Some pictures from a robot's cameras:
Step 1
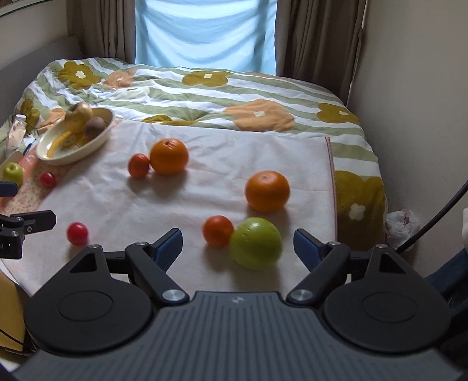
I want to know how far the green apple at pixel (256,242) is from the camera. approximately 8.1 inches
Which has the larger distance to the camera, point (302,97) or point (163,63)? point (163,63)
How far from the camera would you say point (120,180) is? approximately 12.3 inches
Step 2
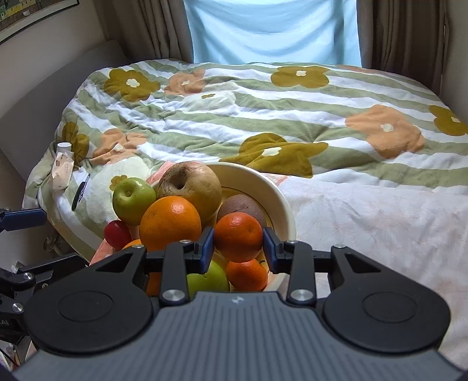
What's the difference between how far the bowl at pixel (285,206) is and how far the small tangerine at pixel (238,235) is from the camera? approximately 3.6 inches
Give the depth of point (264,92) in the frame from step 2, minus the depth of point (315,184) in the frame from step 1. 20.2 inches
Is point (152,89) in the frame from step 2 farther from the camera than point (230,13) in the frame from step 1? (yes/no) no
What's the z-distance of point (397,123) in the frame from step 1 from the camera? approximately 29.0 inches
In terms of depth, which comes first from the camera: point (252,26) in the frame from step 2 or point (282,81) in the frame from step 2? point (282,81) in the frame from step 2
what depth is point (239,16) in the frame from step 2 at approximately 43.8 inches
